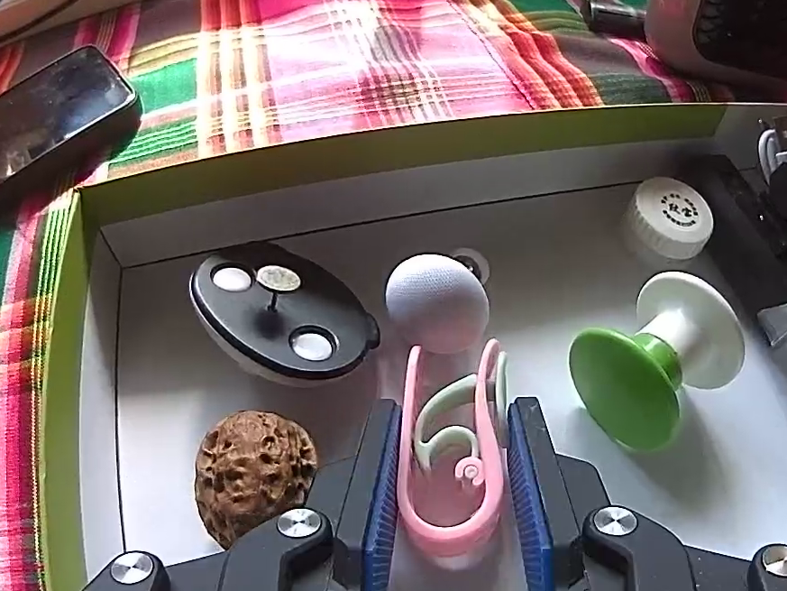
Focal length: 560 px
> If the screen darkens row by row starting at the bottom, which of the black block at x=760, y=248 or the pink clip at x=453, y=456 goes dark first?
the pink clip
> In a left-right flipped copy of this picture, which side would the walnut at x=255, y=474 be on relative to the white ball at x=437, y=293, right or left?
right
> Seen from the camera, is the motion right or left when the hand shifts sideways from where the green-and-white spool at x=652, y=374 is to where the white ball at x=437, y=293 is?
left
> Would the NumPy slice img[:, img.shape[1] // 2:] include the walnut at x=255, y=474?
no
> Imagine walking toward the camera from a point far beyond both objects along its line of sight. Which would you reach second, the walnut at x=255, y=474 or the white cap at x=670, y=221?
the walnut
